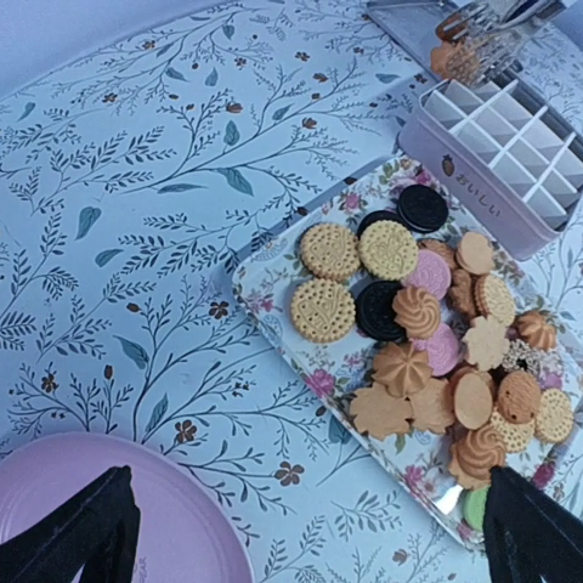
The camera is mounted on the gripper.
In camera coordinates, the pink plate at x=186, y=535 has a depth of 22.8 centimeters.
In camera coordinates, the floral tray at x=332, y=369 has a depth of 29.1 centimeters.
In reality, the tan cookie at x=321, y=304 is 4.6 centimeters wide.
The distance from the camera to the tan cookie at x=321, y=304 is 29.5 centimeters.
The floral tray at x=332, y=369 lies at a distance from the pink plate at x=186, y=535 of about 15.3 centimeters.
